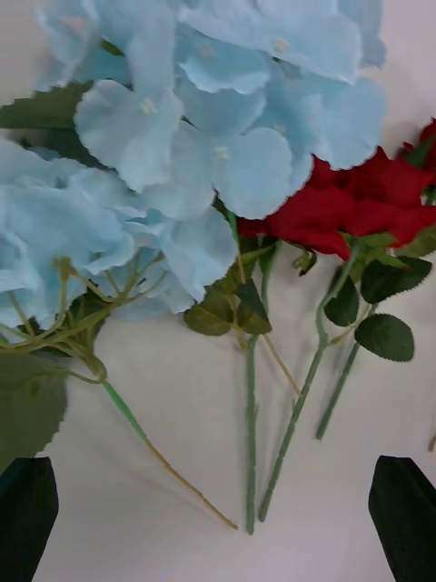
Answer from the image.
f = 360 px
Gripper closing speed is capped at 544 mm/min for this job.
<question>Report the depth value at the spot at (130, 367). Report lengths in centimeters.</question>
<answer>roughly 23.3 cm</answer>
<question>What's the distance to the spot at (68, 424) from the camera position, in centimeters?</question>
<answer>roughly 21.8 cm</answer>
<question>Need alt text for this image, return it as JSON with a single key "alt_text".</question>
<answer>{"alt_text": "Light blue and red artificial-looking flowers with green stems on a white surface, seen between two dark gripper fingers"}</answer>
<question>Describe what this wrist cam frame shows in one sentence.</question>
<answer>Artificial-looking light blue and red flowers with green stems and leaves lie on a white surface, with dark gripper tips at the lower left and right edges.</answer>
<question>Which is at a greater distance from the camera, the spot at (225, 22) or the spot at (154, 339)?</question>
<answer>the spot at (154, 339)</answer>
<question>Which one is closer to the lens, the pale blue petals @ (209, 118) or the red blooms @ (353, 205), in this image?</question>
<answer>the pale blue petals</answer>
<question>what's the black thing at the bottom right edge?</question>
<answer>likely a gripper finger</answer>
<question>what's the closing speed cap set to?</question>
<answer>544 mm/min</answer>
